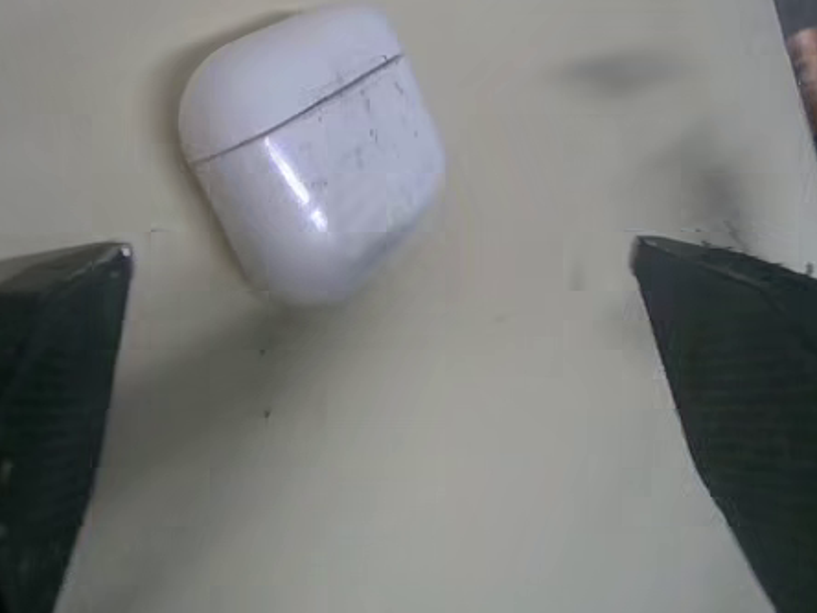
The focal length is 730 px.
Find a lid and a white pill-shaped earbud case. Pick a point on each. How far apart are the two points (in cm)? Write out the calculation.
Lid: at (260, 81), depth ~ 10.3 cm
White pill-shaped earbud case: at (310, 137), depth ~ 10.6 cm
Difference in the image plane ~ 1.0 cm
Depth difference = 10.6 - 10.3 = 0.3 cm
Total distance = sqrt(difference in the image plane**2 + depth difference**2) = sqrt(1.0**2 + 0.3**2) = 1.0 cm
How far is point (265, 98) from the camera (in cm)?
10.2
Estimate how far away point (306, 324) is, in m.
0.122
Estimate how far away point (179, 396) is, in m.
0.100
